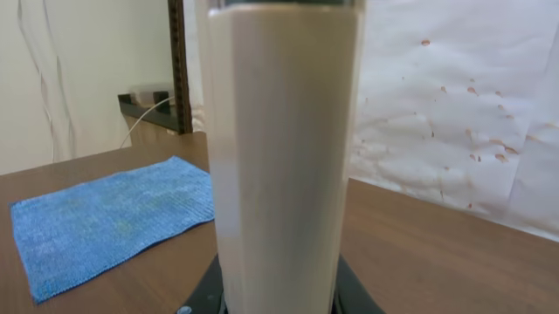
Of the pair point (277, 61) and the dark post at pixel (175, 61), the one farther out is the dark post at pixel (175, 61).
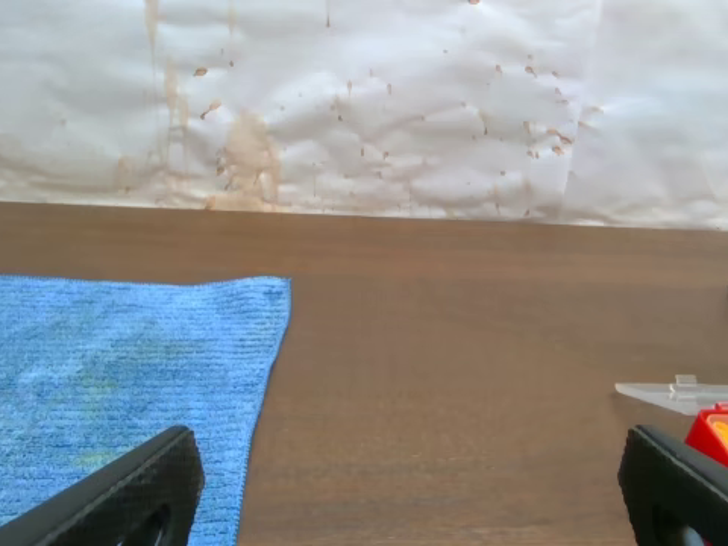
Of the pair the wall at pixel (381, 106) and the cloth at pixel (78, 381), the one farther out is the wall.
